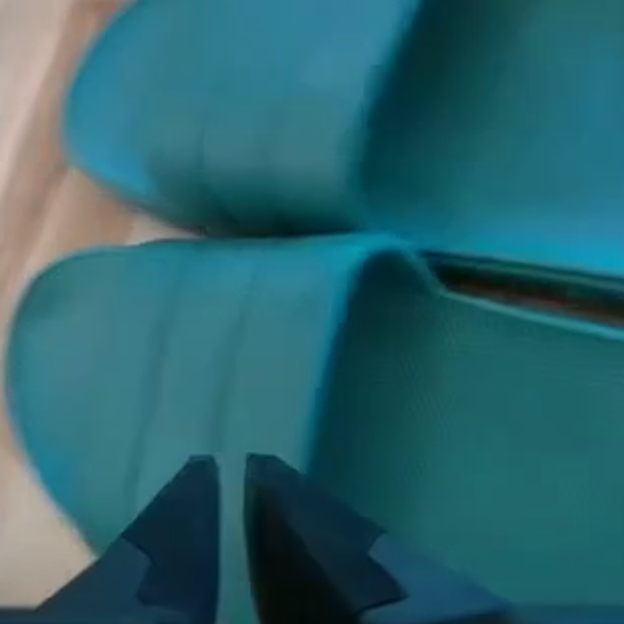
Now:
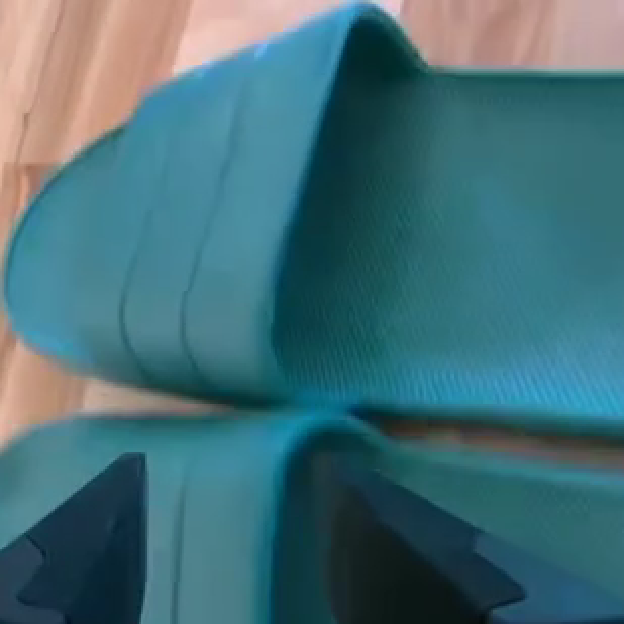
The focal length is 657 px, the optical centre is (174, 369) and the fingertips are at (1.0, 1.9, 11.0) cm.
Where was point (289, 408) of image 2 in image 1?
[359, 233]
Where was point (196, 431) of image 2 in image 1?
[261, 250]
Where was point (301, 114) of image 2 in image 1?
out of view
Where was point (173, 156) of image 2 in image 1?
out of view
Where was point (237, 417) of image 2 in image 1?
[304, 239]
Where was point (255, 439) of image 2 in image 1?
[323, 257]
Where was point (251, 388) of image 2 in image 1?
[326, 210]
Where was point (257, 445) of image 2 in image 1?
[324, 262]
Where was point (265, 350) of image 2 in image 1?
[347, 177]
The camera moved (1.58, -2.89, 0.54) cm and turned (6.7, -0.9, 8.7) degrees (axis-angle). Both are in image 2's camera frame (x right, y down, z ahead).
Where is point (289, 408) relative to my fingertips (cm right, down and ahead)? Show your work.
Same point in image 1: (359, 233)
Lens distortion: small
With the camera's turn undone = (359, 233) rotated by (-6.7, 0.9, -8.7) degrees = (350, 284)
Parallax in y = 284 - 408 = -124 px
Pixels from centre = 284 - 369 = -85 px
Depth = (focal length * move down - pixels from centre * move ahead) / parallax = (657 * (-2.89) - (-85) * 0.54) / (-124) = (-1898.73 - (-45.9)) / (-124) = -1852.83 / (-124) = 14.9 cm
Right of the camera = (x - centre x) * depth / focal length = (289 - 174) * 14.9 / 657 = 2.6 cm
Down from the camera = (y - centre y) * depth / focal length = (408 - 369) * 14.9 / 657 = 0.9 cm
Offset = (right, down, depth) - fingertips = (2.6, 0.9, 14.9) - (1.0, 1.9, 11.0) = (1.6, -1.0, 3.9) cm
Between the fingers? no
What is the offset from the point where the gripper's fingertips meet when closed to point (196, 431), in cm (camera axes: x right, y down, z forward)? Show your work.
Same point in image 1: (261, 250)
Lens distortion: small
With the camera's turn undone = (261, 250) rotated by (-6.7, 0.9, -8.7) degrees = (257, 315)
Parallax in y = 315 - 431 = -116 px
Pixels from centre = 315 - 369 = -54 px
Depth = (focal length * move down - pixels from centre * move ahead) / parallax = (657 * (-2.89) - (-54) * 0.54) / (-116) = (-1898.73 - (-29.16)) / (-116) = -1869.57 / (-116) = 16.1 cm
Right of the camera = (x - centre x) * depth / focal length = (196 - 174) * 16.1 / 657 = 0.5 cm
Down from the camera = (y - centre y) * depth / focal length = (431 - 369) * 16.1 / 657 = 1.5 cm
Offset = (right, down, depth) - fingertips = (0.5, 1.5, 16.1) - (1.0, 1.9, 11.0) = (-0.5, -0.4, 5.1) cm
Between the fingers? no
